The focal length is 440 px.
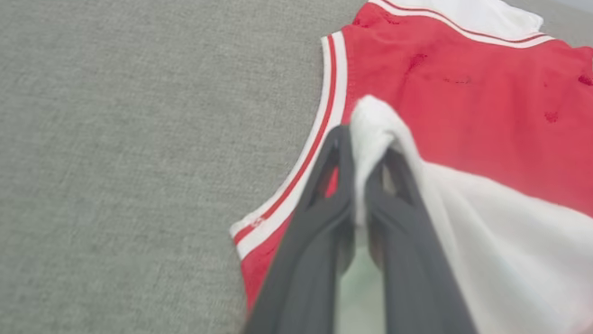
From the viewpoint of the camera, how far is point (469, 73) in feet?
1.007

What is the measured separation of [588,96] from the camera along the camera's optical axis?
1.016 ft

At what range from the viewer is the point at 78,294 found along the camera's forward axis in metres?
0.206

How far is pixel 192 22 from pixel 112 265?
16.2 cm

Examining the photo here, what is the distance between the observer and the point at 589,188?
265 mm

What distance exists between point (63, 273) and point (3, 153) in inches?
2.74

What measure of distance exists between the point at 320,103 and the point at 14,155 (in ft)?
0.502

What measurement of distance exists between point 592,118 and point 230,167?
264mm

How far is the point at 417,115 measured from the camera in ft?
0.893

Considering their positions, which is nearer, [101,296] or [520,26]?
[101,296]

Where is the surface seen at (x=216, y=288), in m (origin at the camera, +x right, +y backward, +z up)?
(-0.033, -0.212, -0.052)

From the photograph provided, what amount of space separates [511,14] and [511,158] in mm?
175

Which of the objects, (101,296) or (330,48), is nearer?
(101,296)

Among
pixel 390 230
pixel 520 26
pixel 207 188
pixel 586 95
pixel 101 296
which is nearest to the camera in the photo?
pixel 390 230

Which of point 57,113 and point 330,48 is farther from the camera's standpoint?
point 330,48

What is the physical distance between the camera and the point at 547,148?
278mm

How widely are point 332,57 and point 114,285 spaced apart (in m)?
0.170

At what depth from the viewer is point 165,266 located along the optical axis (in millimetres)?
214

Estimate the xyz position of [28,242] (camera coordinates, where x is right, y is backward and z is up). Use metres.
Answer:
(-0.111, -0.214, -0.030)

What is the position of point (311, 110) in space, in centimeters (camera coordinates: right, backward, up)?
(0.9, -27.1, 3.4)

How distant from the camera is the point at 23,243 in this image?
0.213 meters

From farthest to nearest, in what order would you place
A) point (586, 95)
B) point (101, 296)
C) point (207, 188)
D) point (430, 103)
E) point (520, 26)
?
1. point (520, 26)
2. point (586, 95)
3. point (430, 103)
4. point (207, 188)
5. point (101, 296)

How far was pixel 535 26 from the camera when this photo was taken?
360 mm
